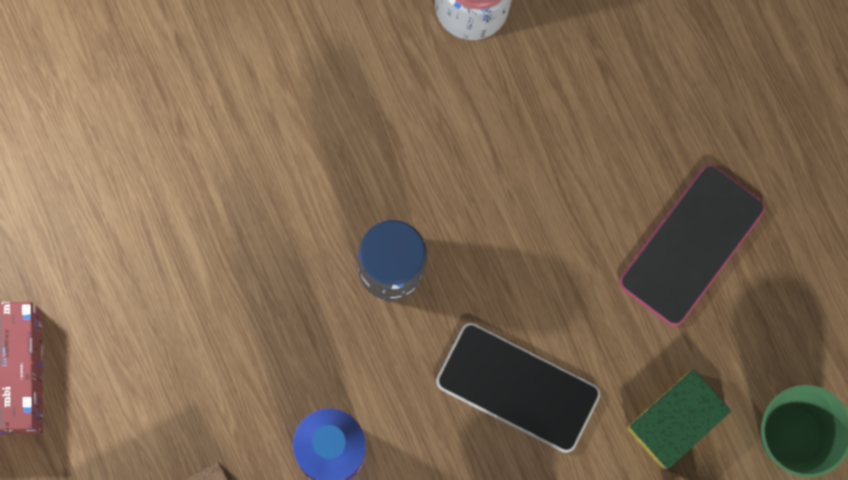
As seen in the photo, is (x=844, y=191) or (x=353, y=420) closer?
(x=353, y=420)

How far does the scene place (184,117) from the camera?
2139mm

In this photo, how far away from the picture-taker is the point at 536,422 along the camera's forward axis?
2096 millimetres

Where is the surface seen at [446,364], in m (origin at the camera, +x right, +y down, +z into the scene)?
(0.022, 0.123, 2.102)

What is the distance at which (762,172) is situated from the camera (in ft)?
7.053

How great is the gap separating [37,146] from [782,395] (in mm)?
774

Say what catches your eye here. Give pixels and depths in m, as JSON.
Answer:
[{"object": "jar", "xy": [392, 260], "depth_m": 2.006}, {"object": "bottle", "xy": [329, 445], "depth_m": 1.928}]

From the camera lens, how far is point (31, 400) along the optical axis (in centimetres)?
201.9

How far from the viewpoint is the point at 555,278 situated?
6.977 ft

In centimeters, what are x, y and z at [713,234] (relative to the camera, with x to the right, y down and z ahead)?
(28.9, -0.5, 213.0)

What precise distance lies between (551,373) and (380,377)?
0.169m

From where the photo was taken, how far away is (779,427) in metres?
2.107

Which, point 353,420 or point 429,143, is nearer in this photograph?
point 353,420

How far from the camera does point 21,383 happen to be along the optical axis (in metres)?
2.021

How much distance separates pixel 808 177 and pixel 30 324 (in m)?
0.785

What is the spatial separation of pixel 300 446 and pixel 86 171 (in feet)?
1.240

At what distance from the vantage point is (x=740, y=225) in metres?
2.132
